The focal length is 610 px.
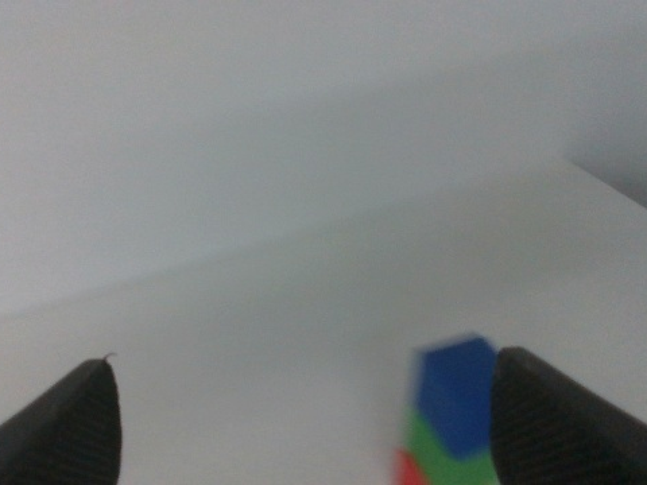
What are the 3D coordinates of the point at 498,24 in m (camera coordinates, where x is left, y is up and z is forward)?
(-0.204, 0.256, 0.737)

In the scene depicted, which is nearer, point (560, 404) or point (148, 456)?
point (560, 404)

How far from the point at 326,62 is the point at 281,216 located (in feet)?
0.617

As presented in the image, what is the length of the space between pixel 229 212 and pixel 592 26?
0.525m

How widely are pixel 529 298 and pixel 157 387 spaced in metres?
0.398

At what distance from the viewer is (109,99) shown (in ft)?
1.823

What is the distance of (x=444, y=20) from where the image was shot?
696 mm

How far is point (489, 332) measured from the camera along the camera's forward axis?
0.634 metres

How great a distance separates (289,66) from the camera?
2.071ft

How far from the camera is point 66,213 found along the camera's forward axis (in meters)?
0.595

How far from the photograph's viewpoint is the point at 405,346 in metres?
0.619

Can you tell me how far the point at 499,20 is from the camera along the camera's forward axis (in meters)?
0.735

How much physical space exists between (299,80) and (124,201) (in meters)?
0.223

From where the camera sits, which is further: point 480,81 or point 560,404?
point 480,81

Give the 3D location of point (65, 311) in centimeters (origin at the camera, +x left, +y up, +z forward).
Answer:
(26.9, -7.2, 62.2)

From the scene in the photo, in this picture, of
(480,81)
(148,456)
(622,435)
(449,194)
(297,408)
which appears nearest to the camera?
(622,435)

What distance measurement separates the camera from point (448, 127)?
2.582 feet
